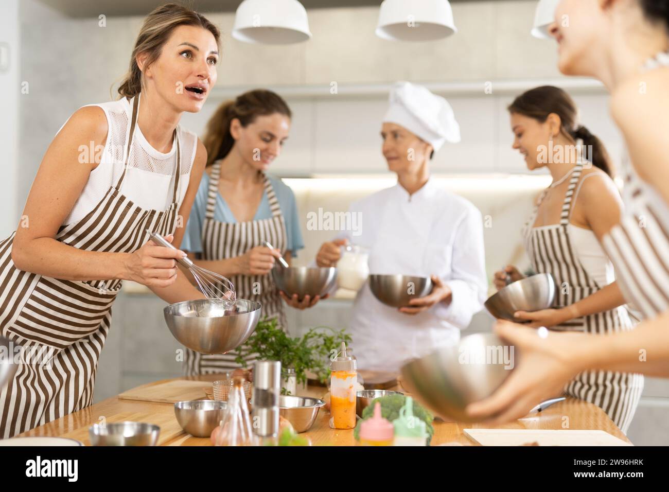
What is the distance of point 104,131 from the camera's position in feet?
5.21

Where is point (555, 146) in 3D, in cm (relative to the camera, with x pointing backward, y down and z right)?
(-220, -33, 74)

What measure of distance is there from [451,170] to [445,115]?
98cm

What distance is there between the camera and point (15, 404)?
1552mm

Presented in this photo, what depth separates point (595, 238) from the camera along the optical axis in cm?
199

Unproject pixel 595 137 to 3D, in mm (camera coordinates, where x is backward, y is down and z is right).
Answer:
(-2211, -367, 883)

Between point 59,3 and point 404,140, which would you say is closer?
point 404,140

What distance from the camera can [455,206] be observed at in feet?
8.13

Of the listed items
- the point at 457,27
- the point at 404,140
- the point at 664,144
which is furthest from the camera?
the point at 457,27

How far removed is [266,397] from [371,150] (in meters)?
2.64

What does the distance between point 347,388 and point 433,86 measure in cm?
227

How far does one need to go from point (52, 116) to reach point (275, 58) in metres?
1.27

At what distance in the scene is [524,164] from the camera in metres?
3.38

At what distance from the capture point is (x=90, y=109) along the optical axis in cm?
159

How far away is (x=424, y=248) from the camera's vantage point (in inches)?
96.3

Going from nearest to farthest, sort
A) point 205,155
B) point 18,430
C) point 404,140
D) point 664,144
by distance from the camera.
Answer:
point 664,144 → point 18,430 → point 205,155 → point 404,140

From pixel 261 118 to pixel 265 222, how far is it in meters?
0.40

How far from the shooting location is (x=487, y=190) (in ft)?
11.8

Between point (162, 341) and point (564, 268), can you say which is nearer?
point (564, 268)

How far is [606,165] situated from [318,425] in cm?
139

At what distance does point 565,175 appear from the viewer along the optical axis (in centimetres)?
210

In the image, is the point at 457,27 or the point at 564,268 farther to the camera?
the point at 457,27

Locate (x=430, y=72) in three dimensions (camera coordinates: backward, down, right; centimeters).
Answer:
(-338, -90, 50)
